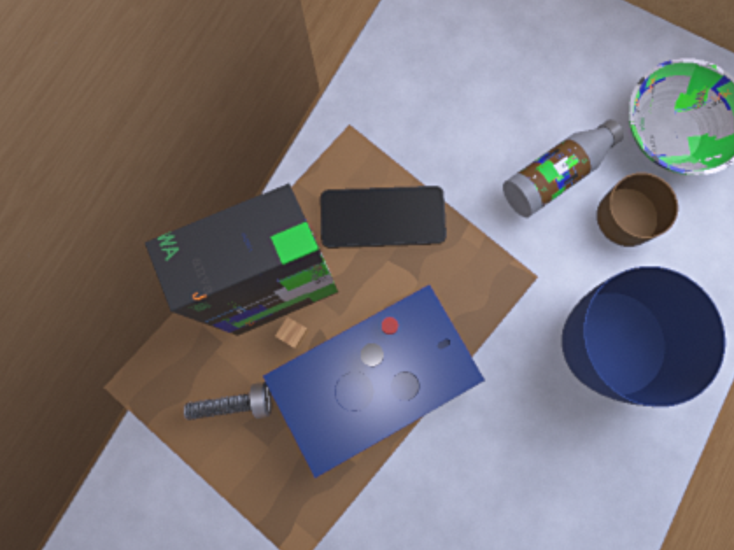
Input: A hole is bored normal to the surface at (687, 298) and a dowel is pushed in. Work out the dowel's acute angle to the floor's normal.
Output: 87°.
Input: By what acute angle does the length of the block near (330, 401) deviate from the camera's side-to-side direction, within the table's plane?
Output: 29°.
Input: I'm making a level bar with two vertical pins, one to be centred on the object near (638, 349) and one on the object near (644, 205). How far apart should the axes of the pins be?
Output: 6 in.
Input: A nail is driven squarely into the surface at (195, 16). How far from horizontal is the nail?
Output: 0°.
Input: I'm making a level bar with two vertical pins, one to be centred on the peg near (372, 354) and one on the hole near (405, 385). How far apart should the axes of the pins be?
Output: 2 in.
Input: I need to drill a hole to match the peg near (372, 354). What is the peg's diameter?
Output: 1 in.
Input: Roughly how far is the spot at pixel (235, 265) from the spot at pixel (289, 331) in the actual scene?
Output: 7 in.
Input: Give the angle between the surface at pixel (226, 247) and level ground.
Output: 0°.
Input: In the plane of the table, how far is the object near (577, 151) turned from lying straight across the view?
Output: 35°.
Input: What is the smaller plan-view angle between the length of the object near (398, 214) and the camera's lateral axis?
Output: 2°.
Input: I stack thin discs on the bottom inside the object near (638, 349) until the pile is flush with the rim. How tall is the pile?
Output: 4 in.
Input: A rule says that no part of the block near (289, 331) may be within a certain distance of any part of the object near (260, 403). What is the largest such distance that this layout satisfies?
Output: 2 in.
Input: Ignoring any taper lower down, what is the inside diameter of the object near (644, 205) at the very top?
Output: 3 in.
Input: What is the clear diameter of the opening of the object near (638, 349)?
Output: 5 in.
